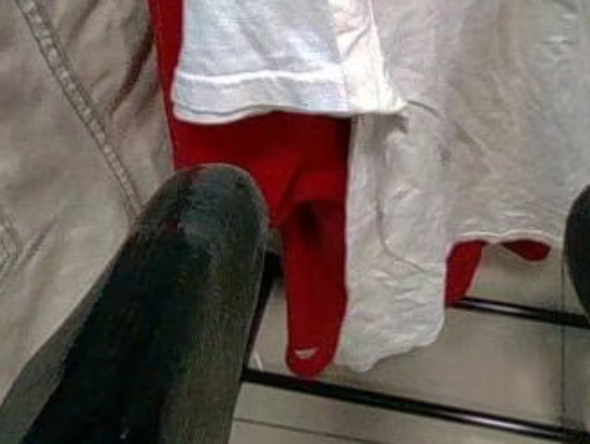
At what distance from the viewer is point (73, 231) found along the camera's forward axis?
0.412 metres

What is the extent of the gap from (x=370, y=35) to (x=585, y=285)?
227 millimetres

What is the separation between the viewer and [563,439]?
32.04 inches

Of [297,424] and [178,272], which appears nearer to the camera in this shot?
[178,272]

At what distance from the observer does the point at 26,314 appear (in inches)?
16.08

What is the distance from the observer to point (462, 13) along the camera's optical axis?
39.2cm

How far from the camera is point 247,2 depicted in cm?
28.7

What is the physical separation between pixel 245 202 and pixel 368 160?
0.315 meters

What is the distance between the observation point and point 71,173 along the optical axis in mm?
394

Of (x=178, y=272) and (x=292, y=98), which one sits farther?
(x=292, y=98)

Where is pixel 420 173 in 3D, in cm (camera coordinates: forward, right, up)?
(44.2, 7.6, 3.0)

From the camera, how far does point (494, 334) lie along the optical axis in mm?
876

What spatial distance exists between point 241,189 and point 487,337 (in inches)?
32.50

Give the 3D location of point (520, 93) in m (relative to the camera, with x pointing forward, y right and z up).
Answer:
(0.508, 0.161, 0.092)

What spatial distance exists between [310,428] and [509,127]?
18.80 inches

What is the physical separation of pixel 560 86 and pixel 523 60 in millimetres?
44

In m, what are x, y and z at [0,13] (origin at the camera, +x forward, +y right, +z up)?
(0.324, -0.129, 0.092)

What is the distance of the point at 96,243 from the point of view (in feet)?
1.405

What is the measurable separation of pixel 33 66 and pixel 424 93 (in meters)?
0.201

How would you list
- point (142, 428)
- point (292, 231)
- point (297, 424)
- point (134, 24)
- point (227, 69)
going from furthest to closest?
point (297, 424), point (292, 231), point (134, 24), point (227, 69), point (142, 428)

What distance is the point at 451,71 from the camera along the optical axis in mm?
427

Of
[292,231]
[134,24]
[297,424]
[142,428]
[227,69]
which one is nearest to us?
[142,428]
